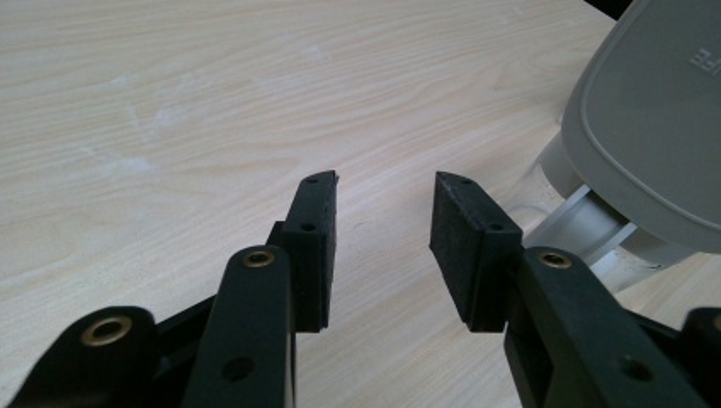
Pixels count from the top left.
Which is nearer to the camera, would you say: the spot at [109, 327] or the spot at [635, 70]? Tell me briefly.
The spot at [109, 327] is closer.
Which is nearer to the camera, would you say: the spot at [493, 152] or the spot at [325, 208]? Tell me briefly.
The spot at [325, 208] is closer.
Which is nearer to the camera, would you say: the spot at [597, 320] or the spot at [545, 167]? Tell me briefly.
The spot at [597, 320] is closer.
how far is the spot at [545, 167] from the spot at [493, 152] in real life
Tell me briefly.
It's about 4.5 in.
